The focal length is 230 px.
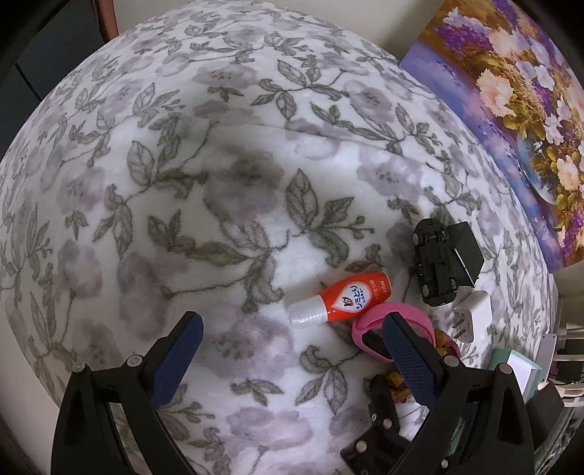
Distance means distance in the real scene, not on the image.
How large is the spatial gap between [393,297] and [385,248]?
41 millimetres

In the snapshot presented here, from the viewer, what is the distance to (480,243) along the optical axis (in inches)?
7.95

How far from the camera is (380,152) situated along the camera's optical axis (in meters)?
0.177

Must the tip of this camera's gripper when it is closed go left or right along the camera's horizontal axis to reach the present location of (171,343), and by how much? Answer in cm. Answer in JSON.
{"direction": "left", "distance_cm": 5.0}

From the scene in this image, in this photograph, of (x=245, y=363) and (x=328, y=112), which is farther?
(x=328, y=112)

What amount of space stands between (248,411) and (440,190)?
276 millimetres

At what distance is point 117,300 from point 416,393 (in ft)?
0.642

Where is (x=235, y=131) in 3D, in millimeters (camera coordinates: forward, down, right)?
(163, -99, -46)

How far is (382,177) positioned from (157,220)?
19.6 centimetres

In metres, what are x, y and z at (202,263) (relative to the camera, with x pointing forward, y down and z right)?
(0.148, 0.009, -0.062)

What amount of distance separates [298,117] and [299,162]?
0.054 m

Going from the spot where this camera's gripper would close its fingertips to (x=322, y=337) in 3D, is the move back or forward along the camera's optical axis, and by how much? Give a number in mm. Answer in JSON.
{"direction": "forward", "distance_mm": 23}

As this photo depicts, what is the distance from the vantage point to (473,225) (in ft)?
0.672

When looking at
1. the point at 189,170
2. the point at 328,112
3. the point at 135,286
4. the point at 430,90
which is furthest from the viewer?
the point at 430,90

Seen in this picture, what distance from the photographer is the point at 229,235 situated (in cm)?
15.5

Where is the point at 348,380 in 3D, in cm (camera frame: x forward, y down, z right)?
(15.1, 10.2, 4.5)

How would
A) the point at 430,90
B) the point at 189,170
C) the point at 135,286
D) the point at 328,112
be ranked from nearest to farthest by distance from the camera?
1. the point at 135,286
2. the point at 189,170
3. the point at 328,112
4. the point at 430,90

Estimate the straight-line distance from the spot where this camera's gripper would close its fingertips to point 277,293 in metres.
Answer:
0.026

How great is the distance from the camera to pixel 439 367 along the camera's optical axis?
0.063 meters

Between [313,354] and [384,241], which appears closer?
[313,354]

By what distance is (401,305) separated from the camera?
0.133 metres

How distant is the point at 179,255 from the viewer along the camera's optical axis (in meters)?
0.146

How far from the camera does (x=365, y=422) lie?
5.76 inches

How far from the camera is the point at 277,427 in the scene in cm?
13.5

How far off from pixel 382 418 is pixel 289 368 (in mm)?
77

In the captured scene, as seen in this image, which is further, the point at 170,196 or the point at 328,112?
the point at 328,112

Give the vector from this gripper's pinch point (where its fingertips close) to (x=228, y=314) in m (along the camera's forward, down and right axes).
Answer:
(0.015, 0.009, -0.043)
